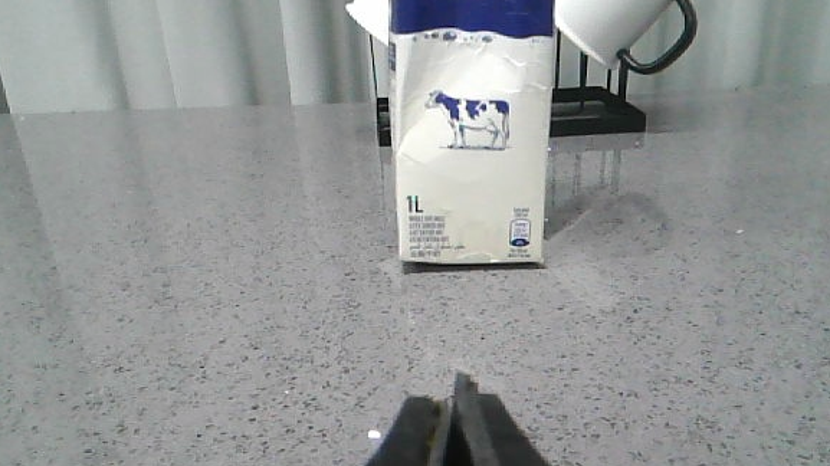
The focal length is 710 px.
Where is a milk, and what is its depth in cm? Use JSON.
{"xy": [471, 29], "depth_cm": 31.5}
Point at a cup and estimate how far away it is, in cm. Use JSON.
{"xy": [609, 5], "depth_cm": 53.6}
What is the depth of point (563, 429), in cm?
24.6
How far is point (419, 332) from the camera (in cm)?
30.9
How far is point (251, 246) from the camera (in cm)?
40.3
